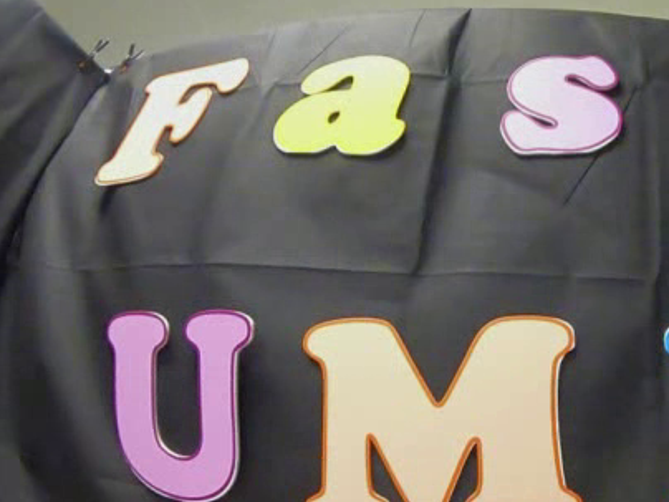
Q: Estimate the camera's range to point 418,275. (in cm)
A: 73.0
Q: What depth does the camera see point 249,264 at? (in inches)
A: 31.0
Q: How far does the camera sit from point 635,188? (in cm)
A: 71.1
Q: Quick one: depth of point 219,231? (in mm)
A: 831
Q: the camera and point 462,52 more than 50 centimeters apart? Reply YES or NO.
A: YES
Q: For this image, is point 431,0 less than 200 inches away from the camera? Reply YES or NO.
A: YES
